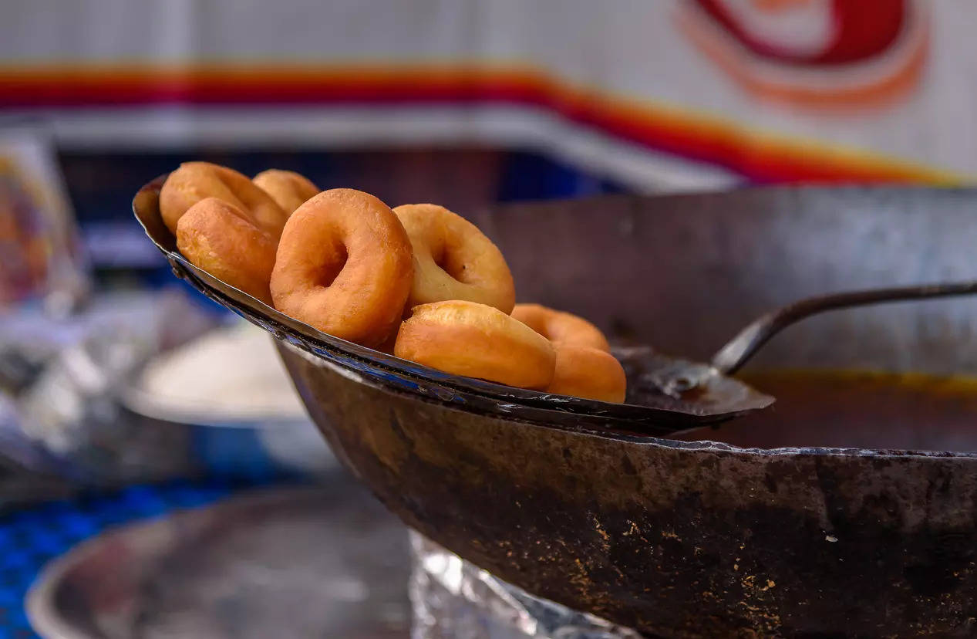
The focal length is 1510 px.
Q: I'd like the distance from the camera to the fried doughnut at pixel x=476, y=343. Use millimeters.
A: 698 millimeters
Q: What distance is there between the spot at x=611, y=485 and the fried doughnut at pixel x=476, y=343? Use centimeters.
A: 9.0 centimeters
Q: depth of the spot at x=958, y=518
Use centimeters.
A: 64.4 centimeters
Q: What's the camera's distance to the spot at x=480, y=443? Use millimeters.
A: 699 millimeters
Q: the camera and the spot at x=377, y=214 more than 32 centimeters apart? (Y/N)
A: Y
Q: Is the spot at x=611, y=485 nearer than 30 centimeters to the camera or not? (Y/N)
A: N
